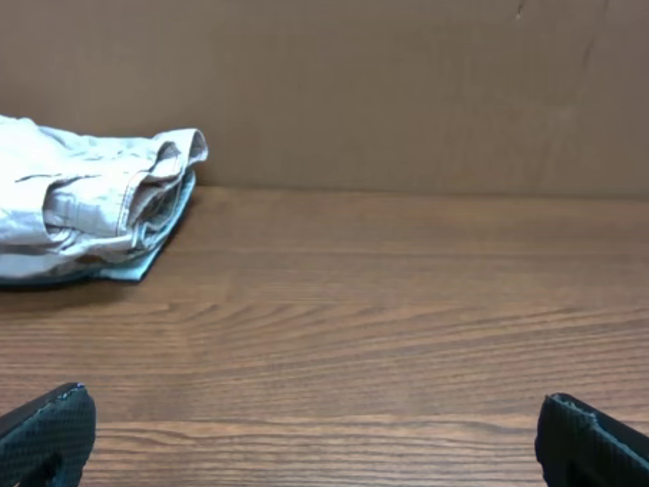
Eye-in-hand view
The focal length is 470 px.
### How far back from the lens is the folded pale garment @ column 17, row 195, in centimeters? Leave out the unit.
32.5

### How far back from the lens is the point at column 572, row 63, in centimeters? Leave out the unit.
55.8

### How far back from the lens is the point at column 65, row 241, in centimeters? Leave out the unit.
34.7

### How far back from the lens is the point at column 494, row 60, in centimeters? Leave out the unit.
54.8

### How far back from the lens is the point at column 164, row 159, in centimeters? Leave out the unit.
46.8

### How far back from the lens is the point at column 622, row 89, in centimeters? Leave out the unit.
58.0

